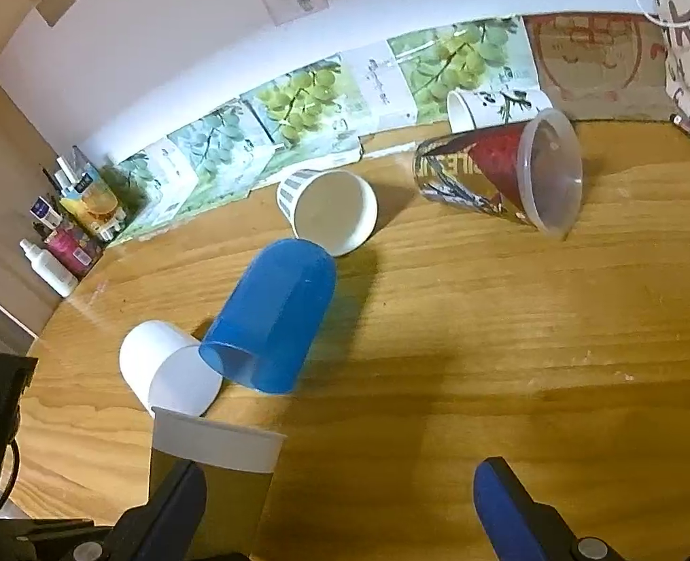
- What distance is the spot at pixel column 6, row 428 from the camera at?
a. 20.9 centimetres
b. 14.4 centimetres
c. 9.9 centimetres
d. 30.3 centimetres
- c
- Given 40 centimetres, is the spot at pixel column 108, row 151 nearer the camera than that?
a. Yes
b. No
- b
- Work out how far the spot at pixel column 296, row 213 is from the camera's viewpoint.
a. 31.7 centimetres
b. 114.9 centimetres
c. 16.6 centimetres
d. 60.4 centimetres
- a
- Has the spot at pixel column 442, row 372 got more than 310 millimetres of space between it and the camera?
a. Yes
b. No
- b
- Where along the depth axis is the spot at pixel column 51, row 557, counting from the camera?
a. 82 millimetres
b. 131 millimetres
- b
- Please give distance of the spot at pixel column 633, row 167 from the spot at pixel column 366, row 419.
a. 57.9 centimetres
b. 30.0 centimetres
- b
